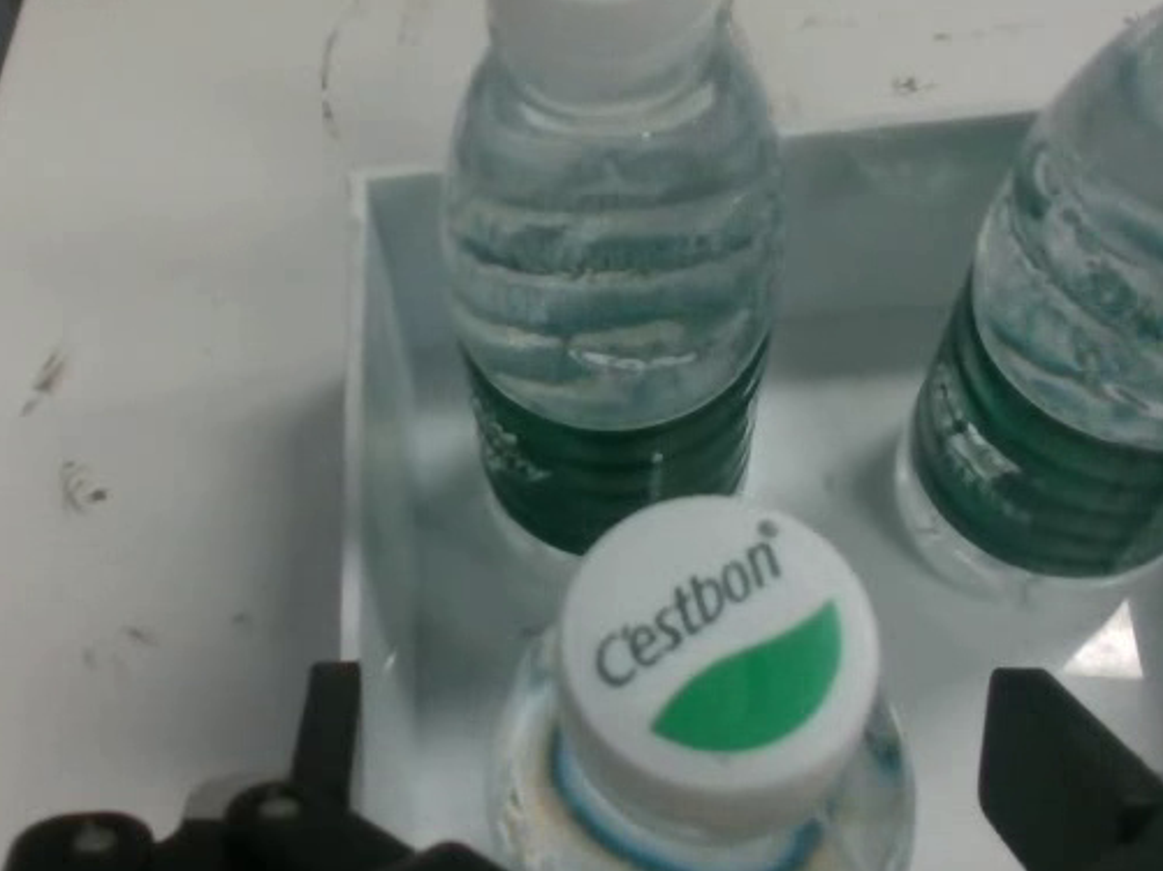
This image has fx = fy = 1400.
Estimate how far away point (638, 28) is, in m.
0.180
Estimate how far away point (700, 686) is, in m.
0.138
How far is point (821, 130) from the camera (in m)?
0.289
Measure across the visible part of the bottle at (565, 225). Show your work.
Real size: about 5.5 cm
Edges: (443, 225), (779, 225)
Size in the image = 779 - 443 = 336 px
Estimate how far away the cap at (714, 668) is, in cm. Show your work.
Real size: about 3.3 cm
Edges: (680, 823), (752, 505)
Size in the image = sqrt((752 - 680)^2 + (823 - 505)^2) = 326 px
Depth = focal length * real size / size in the image = 1400 * 3.3 / 326 = 14.2 cm
